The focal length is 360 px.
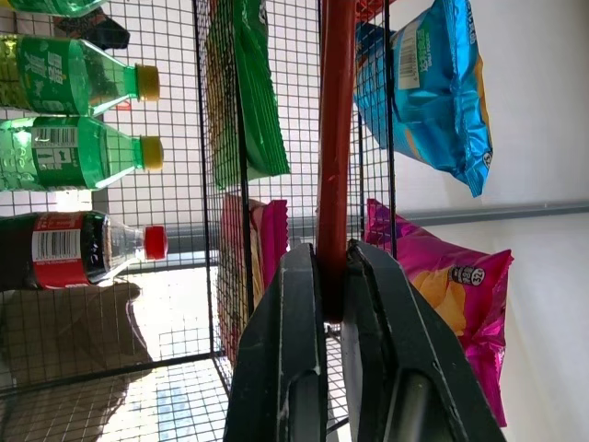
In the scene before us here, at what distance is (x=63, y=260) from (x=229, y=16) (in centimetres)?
20.6

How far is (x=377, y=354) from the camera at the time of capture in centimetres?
6.3

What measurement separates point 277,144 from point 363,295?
0.420ft

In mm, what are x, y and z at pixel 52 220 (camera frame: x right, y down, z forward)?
(-179, 0, 270)

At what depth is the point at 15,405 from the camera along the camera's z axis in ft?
1.07

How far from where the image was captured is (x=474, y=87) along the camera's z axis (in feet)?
0.88

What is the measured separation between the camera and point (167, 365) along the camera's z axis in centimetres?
37.2

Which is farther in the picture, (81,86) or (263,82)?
(81,86)

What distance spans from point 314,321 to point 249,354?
0.042 feet

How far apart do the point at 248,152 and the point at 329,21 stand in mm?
113

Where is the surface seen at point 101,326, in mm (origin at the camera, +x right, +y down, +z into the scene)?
(-194, 108, 369)

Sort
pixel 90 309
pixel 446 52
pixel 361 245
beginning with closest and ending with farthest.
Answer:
pixel 361 245, pixel 446 52, pixel 90 309

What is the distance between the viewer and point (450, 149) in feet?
0.93

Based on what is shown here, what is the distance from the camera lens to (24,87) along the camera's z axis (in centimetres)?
26.4

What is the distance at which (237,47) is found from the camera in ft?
0.60

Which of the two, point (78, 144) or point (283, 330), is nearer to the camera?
point (283, 330)

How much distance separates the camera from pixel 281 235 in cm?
19.8

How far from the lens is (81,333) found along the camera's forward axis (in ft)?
1.18

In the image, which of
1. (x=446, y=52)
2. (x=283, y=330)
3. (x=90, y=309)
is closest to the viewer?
(x=283, y=330)

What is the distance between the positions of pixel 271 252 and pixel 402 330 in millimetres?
138

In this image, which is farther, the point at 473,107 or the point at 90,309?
the point at 90,309

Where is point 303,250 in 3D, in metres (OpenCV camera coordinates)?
(0.003, 0.008, 0.092)

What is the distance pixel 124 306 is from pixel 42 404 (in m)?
0.11
